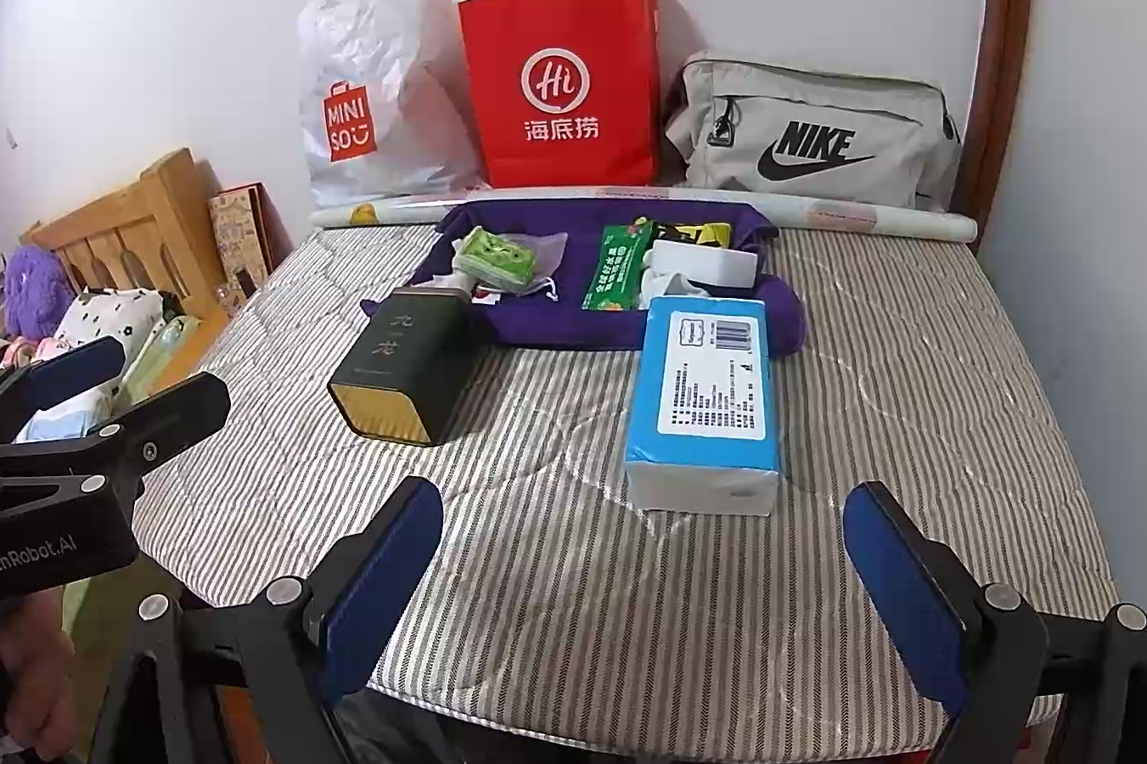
### How wide is the blue tissue pack at (701,449), so I know how far to open the claw?
88 mm

### Camera distance of the striped quilted mattress at (565,614)?
278 mm

### Find the depth of the blue tissue pack at (701,449).
294 mm

